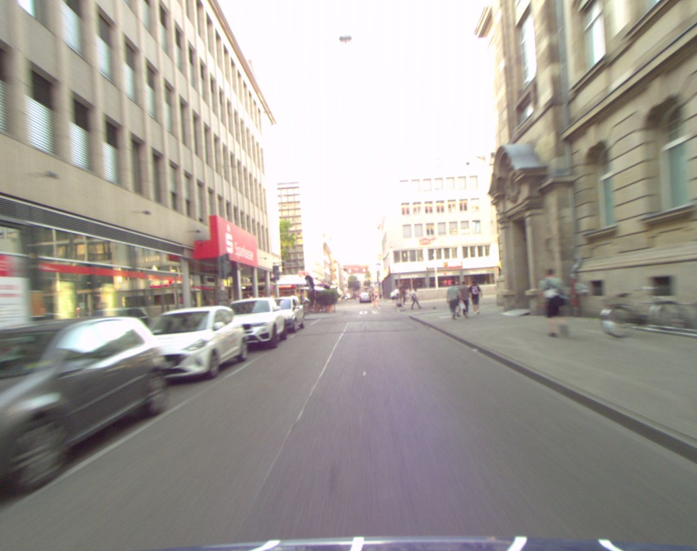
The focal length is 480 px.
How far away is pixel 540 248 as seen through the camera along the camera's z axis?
709 inches

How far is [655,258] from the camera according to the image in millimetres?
12091

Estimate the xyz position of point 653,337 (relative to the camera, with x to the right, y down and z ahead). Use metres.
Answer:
(7.07, 1.46, 10.87)

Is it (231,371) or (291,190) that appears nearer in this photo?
(231,371)

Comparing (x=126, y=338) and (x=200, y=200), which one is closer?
(x=126, y=338)

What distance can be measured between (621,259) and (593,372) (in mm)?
7322

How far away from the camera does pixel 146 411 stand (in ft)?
20.9

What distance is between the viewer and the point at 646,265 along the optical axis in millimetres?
12322

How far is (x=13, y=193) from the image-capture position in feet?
36.3

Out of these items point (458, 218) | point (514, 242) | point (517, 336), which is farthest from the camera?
point (458, 218)

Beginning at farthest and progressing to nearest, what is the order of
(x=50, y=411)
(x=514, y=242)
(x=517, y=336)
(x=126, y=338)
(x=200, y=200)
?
1. (x=200, y=200)
2. (x=514, y=242)
3. (x=517, y=336)
4. (x=126, y=338)
5. (x=50, y=411)

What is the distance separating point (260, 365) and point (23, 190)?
267 inches

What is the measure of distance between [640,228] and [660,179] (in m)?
1.31

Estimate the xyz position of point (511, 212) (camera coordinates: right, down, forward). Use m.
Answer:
(7.01, -2.69, 20.56)

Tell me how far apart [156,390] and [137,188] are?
1345cm

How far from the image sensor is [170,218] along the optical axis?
20.0 m

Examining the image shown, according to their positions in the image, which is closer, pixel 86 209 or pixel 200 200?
pixel 86 209

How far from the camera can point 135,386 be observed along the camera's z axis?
20.2ft

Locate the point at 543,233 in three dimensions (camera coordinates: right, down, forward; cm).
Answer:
(738, -156, 1801)

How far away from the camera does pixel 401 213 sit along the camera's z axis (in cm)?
6956

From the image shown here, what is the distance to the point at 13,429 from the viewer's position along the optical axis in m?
4.01

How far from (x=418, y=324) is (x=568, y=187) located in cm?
915

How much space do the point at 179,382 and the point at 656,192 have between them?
41.1 ft
